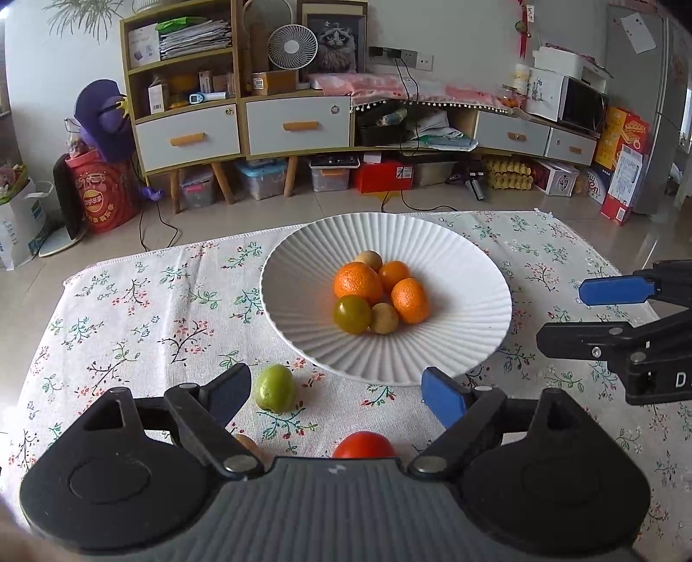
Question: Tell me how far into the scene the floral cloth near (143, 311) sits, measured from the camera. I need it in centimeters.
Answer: 28.2 centimeters

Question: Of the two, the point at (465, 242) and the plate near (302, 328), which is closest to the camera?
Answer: the plate near (302, 328)

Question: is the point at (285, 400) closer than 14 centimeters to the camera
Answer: nope

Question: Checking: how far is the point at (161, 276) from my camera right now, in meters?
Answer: 0.321 meters

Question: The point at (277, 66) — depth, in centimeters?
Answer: 92.0 centimeters

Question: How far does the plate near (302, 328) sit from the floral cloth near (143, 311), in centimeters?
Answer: 17.8 centimeters

